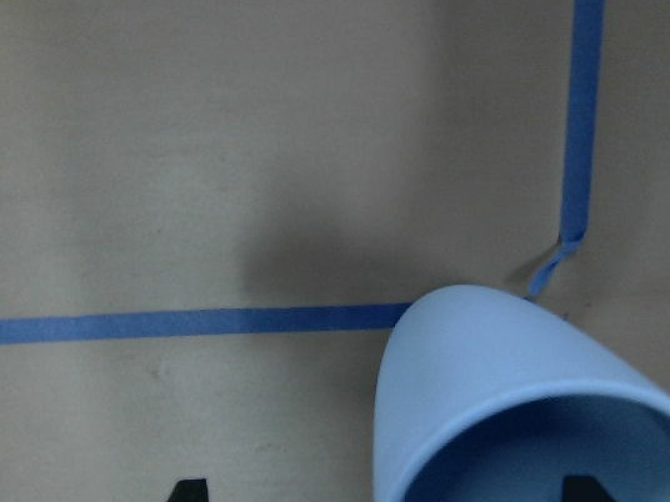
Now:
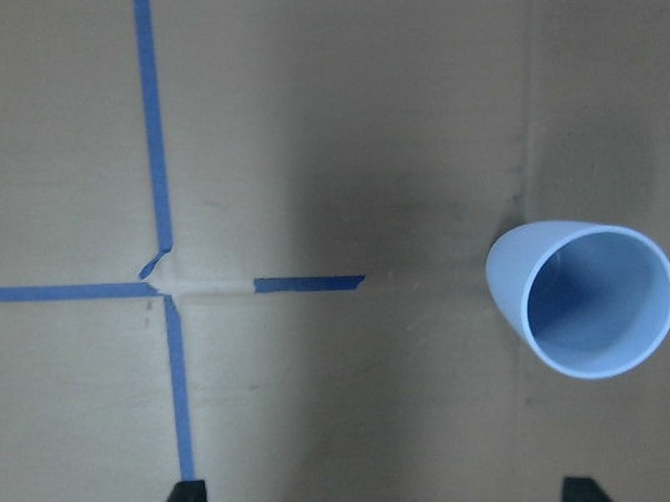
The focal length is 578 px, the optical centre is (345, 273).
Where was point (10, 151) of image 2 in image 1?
[312, 59]
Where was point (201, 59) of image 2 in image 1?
out of view
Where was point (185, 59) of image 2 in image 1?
out of view
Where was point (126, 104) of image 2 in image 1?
out of view
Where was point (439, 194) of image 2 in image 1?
out of view
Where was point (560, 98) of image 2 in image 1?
out of view
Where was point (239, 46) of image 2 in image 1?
out of view
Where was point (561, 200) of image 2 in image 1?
out of view
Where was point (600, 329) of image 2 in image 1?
out of view
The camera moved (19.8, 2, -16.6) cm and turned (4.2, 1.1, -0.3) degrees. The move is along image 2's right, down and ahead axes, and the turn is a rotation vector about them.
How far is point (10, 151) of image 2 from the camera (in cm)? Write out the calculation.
In image 1: (312, 59)
Lens distortion: small
With the camera's turn undone = (312, 59) rotated by (-4.2, -1.1, 0.3) degrees = (303, 106)
Parallax in x = 303 − 10 = 293 px
Pixels from centre = 303 − 345 = -42 px
Depth = (focal length × move right − pixels from centre × move ahead) ÷ parallax = (578 × 19.8 − (-42) × (-16.6)) ÷ 293 = (11444.4 − 697.2) ÷ 293 = 10747.2 ÷ 293 = 36.7 cm
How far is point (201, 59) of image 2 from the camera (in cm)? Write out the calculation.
In image 1: out of view, so can't triangulate
Depth ≈ 35.7 cm
